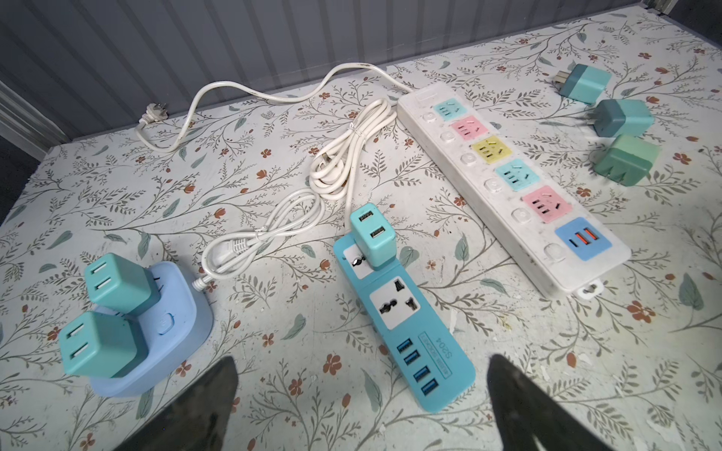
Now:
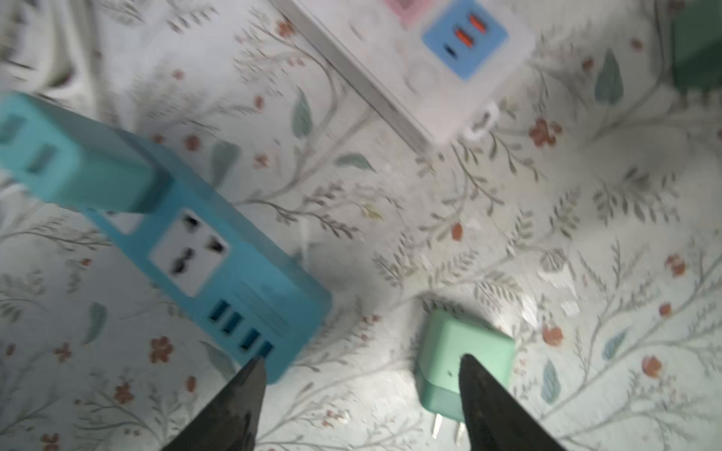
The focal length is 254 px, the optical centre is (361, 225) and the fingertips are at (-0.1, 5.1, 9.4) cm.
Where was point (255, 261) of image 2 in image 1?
[435, 322]
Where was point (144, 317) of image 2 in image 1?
[329, 336]
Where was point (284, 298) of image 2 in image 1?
[451, 353]
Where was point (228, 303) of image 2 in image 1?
[413, 342]
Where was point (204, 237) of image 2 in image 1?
[406, 297]
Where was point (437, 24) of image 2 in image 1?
[564, 227]
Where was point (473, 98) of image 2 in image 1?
[589, 273]
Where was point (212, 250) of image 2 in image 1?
[409, 306]
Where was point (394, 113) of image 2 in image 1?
[532, 265]
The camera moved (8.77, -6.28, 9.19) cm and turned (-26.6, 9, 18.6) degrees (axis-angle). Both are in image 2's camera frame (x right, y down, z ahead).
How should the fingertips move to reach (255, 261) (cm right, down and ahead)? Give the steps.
Match in image 1: (435, 322)
Lens distortion: small
Corrected for the turn = (435, 322) rotated by (26.6, -9, -18.6) degrees = (397, 180)
Shift in x = 397 − 255 = 142 px
Pixels from centre = 397 − 361 = 36 px
Depth = (focal length × move right − pixels from centre × move ahead) ÷ shift = (254 × 8.77 − 36 × 9.19) ÷ 142 = (2227.58 − 330.84) ÷ 142 = 1896.74 ÷ 142 = 13.4 cm
Right of the camera = (x − centre x) × depth ÷ focal length = (255 − 361) × 13.4 ÷ 254 = -5.6 cm
Down from the camera = (y − centre y) × depth ÷ focal length = (261 − 225) × 13.4 ÷ 254 = 1.9 cm
From the fingertips = (right, down, depth) − fingertips = (-5.6, 1.9, 13.4) − (-0.1, 5.1, 9.4) = (-5.5, -3.2, 4.0) cm
Between the fingers? no
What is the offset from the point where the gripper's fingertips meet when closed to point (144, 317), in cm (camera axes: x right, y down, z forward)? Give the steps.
Match in image 1: (329, 336)
Lens distortion: small
Corrected for the turn = (329, 336) rotated by (26.6, -9, -18.6) degrees = (309, 225)
Shift in x = 309 − 144 = 165 px
Pixels from centre = 309 − 361 = -52 px
Depth = (focal length × move right − pixels from centre × move ahead) ÷ shift = (254 × 8.77 − (-52) × 9.19) ÷ 165 = (2227.58 − (-477.88)) ÷ 165 = 2705.46 ÷ 165 = 16.4 cm
Right of the camera ≈ -14.1 cm
Down from the camera ≈ 5.6 cm
From the fingertips = (right, down, depth) − fingertips = (-14.1, 5.6, 16.4) − (-0.1, 5.1, 9.4) = (-14.0, 0.5, 7.0) cm
Between the fingers? no
